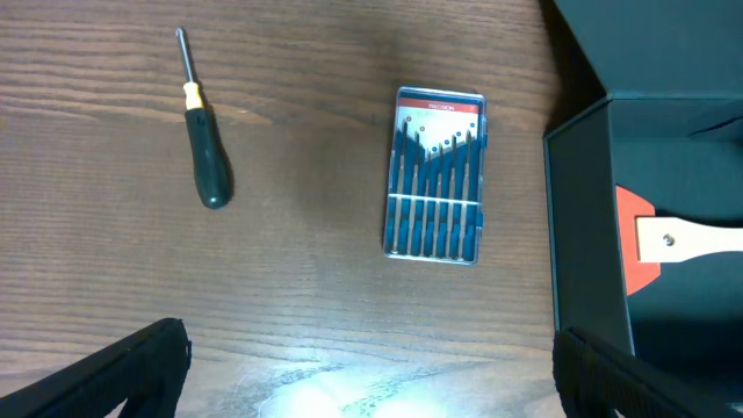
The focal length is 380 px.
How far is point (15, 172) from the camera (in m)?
0.283
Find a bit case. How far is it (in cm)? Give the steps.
Pixel: (439, 132)
Edge pixels: (430, 260), (444, 91)
Size in the image = √((444 − 430)² + (260 − 91)²) = 170 px
Real size ≈ 13.4 cm
Distance = focal length × real size / size in the image = 380 × 13.4 / 170 = 30.0 cm
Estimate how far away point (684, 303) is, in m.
0.293
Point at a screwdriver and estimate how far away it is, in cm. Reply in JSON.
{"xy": [210, 160], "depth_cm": 27.4}
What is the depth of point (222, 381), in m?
0.272
